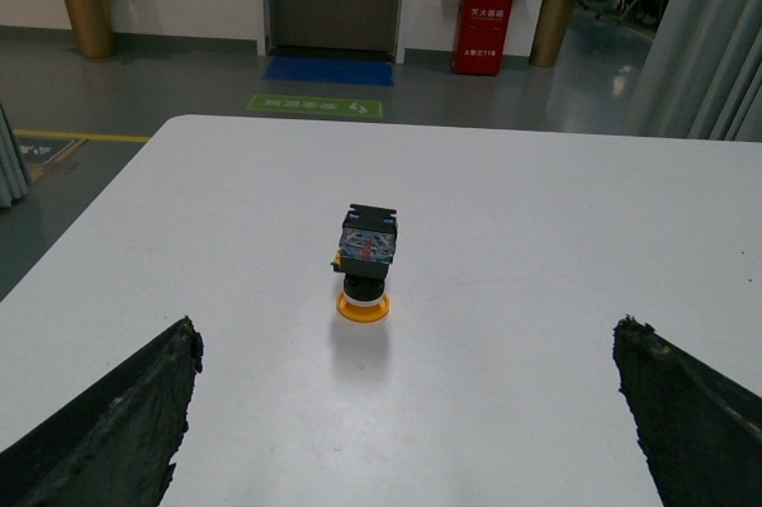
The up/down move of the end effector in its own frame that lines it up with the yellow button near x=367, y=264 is 4 inches down.
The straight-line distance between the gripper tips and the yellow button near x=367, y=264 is 9 inches.
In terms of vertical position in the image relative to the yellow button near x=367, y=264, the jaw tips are further down.
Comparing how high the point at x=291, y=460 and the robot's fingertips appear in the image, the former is lower.
